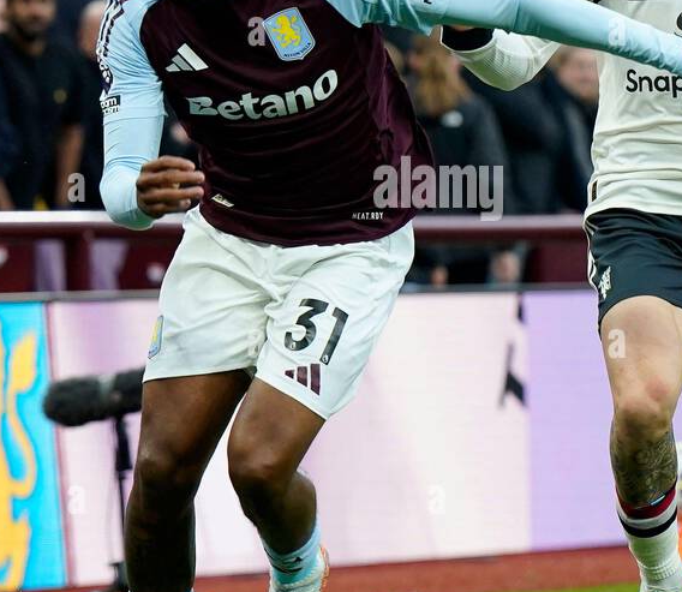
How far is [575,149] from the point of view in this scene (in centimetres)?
1442

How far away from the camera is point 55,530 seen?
11.5 meters

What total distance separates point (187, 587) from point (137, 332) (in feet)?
15.2

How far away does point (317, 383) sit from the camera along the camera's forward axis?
7193 mm

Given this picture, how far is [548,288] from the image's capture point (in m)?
13.3

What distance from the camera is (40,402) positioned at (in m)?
11.5

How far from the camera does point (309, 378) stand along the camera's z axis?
23.5 ft

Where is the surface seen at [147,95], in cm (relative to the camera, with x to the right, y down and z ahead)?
(-52, -54, 715)

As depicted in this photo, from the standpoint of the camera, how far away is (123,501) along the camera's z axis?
11.6m

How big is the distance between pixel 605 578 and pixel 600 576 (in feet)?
0.15

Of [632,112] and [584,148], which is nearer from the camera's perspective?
[632,112]

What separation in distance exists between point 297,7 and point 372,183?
0.60 m

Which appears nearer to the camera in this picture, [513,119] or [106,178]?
[106,178]

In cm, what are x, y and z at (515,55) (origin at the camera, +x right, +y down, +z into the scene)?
(49, -67, 743)

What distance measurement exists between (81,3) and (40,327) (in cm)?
219

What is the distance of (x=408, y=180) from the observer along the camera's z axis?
7.56 metres

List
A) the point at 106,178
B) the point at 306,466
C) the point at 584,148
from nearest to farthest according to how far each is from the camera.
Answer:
the point at 106,178 < the point at 306,466 < the point at 584,148

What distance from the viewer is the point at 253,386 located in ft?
23.7

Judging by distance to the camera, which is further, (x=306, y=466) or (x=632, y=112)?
(x=306, y=466)

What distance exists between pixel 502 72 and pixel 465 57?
0.13 metres

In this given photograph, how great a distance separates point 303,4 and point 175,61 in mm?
374

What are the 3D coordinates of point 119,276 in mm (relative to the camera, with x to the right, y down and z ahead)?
(-1033, -90, 12445)

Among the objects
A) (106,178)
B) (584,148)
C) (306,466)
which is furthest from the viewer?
(584,148)
